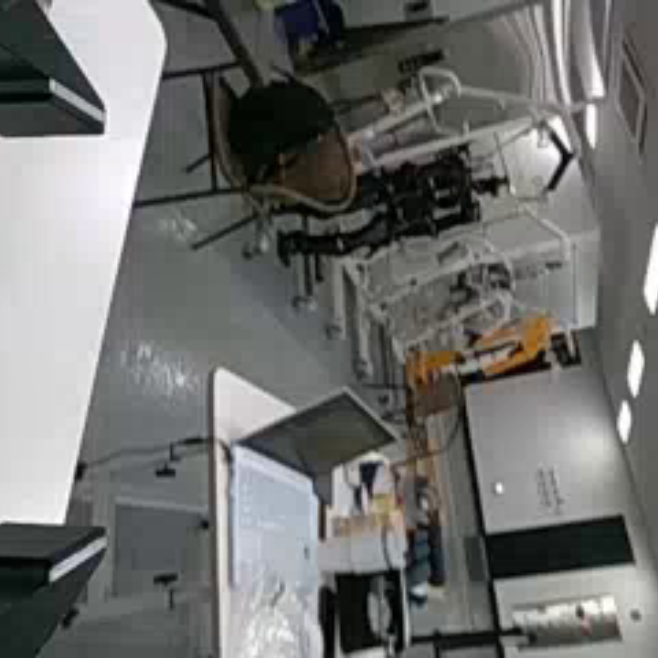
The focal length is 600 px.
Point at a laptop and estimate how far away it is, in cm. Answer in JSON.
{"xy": [286, 459], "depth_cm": 121.3}
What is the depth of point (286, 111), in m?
2.091
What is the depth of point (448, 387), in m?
4.587
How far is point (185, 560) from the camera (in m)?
2.016
